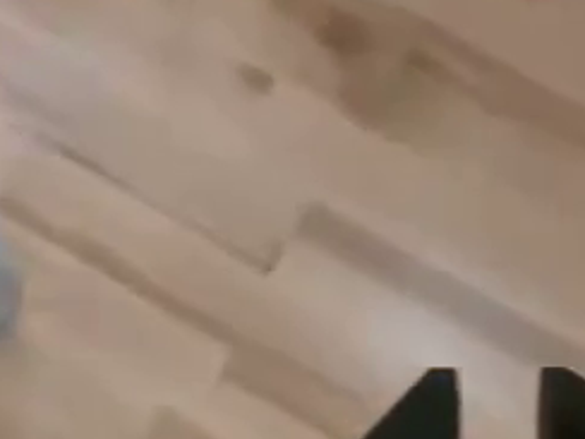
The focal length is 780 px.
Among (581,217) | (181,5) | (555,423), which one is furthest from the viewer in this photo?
(181,5)

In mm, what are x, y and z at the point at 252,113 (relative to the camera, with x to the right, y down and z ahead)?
(-18, -52, 404)

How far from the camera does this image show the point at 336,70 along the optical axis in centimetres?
39.0

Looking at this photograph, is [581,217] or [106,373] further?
[106,373]

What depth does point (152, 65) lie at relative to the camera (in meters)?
0.422

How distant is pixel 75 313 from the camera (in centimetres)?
43.3

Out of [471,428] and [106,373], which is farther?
[106,373]

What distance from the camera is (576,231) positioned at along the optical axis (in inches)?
13.73

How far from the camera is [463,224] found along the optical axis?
0.367 metres

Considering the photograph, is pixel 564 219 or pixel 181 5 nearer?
pixel 564 219

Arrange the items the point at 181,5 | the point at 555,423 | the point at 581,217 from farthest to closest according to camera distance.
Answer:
1. the point at 181,5
2. the point at 581,217
3. the point at 555,423

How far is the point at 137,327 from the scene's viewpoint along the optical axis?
0.421m

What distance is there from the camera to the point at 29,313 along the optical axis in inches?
17.39

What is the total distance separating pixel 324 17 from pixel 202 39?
0.064 metres

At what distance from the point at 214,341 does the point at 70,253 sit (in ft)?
0.299

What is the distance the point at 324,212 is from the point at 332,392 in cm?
8.9

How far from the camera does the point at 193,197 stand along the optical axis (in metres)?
0.413

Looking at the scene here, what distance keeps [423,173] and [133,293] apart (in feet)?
0.534

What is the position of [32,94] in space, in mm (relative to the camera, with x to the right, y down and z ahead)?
(-132, -64, 444)

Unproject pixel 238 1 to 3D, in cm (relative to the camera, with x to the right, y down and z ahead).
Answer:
(-2.5, -10.8, 40.8)

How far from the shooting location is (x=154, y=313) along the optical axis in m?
0.418

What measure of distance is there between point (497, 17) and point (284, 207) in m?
0.138

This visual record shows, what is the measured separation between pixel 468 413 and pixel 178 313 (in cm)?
15.6
